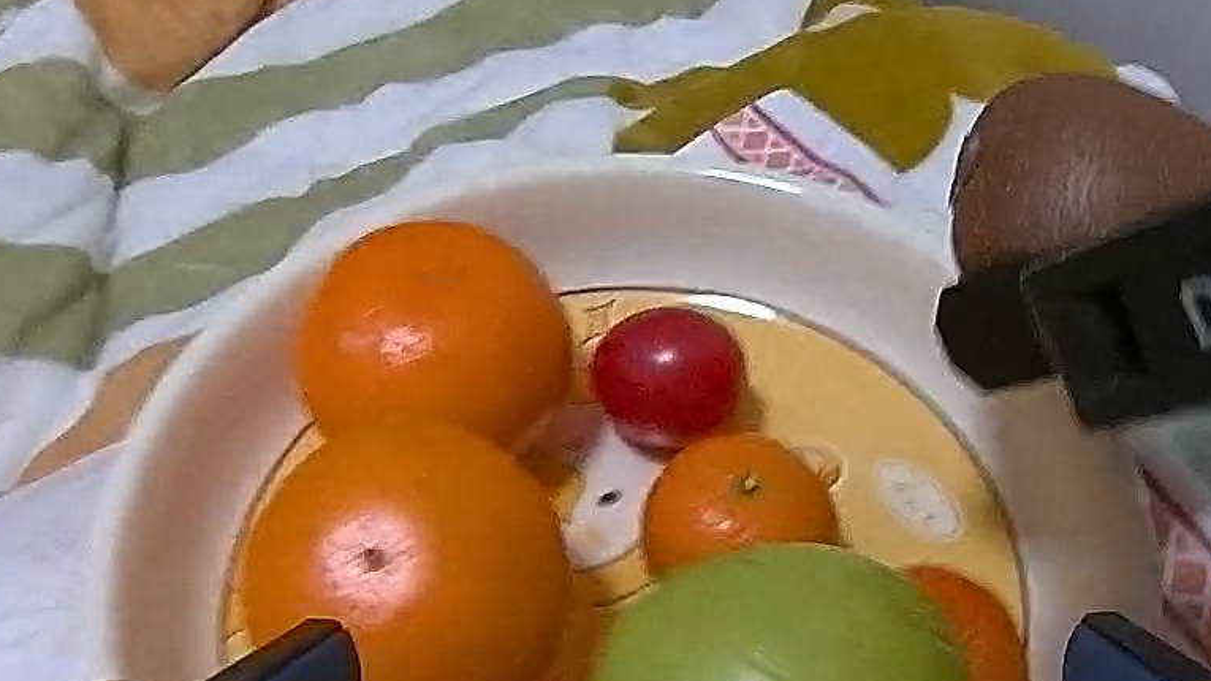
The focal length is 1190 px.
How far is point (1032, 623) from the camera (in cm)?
22.0
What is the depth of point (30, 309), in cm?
50.9
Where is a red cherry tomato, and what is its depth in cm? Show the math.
Position in the image: (665, 371)
Edges: (602, 408), (735, 341)
Apparent size = sqrt((735 - 602)^2 + (408 - 341)^2) = 149 px
Physical size ≈ 3.0 cm
Depth = focal length * physical size / apparent size = 1190 * 3.0 / 149 = 24.0 cm
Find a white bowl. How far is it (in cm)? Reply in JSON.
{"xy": [841, 265], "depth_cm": 26.8}
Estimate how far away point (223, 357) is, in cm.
23.4
